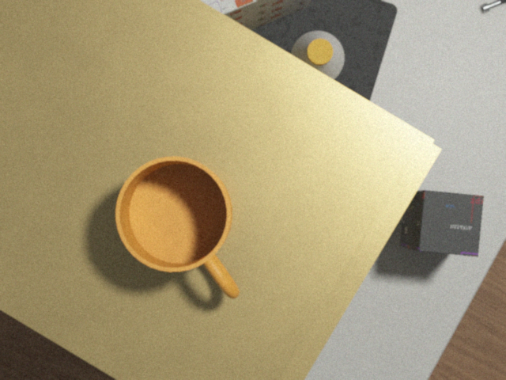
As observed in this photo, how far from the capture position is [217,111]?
3.365 feet

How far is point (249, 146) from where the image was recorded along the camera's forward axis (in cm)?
102.5

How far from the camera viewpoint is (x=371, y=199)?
40.34 inches

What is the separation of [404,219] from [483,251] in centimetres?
11.8

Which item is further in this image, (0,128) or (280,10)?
(280,10)

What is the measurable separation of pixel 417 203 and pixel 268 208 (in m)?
0.55

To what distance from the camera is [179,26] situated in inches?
40.41

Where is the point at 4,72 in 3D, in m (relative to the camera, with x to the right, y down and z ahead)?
(-0.200, -0.095, 1.026)

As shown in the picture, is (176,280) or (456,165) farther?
(456,165)

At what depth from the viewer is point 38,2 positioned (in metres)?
1.03

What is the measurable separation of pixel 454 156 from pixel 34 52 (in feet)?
2.60

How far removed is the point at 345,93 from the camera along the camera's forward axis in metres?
1.03

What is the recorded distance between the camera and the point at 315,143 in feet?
3.36

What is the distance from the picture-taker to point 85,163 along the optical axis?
1025mm

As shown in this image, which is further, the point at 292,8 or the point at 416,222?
the point at 292,8

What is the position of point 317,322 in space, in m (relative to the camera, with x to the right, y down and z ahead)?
(0.052, 0.106, 1.023)

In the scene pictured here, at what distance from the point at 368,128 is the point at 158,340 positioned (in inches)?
9.43
